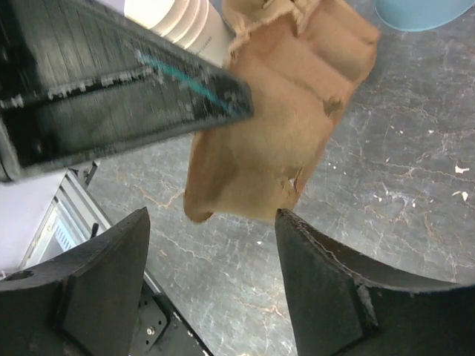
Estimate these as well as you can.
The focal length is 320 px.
Operator: Would the gripper still be short of the blue cup after advancing 10 centimeters in the direction it points? Reply YES or NO.
Robot: YES.
Operator: Camera view: the blue cup left or right of the gripper?
Robot: Right.
